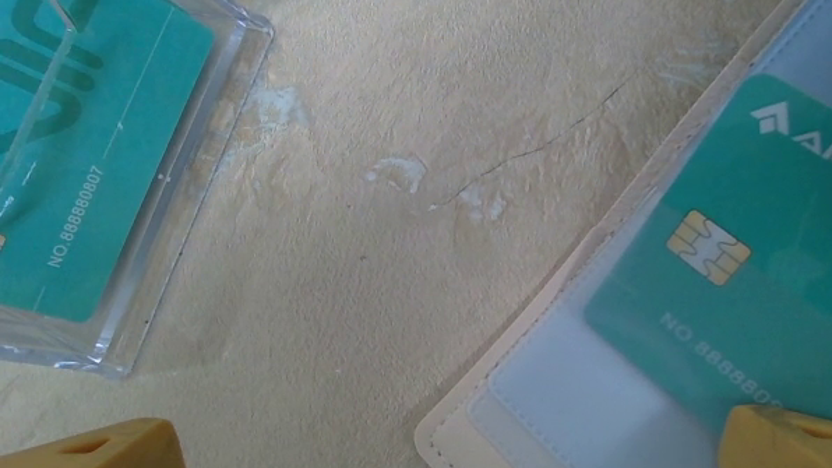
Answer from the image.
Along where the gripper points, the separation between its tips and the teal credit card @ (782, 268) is 1.0 centimeters.
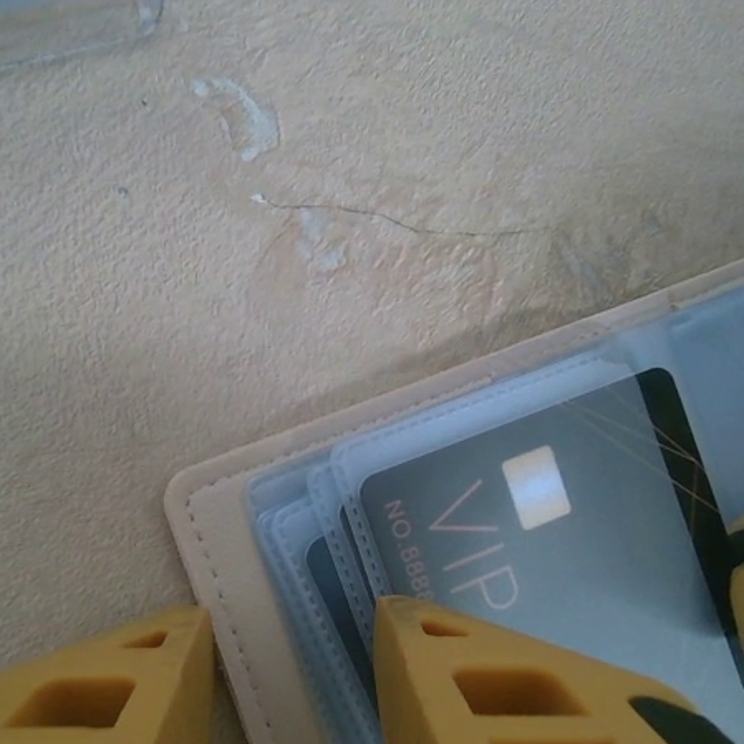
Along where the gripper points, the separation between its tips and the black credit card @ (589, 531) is 1.9 centimeters.
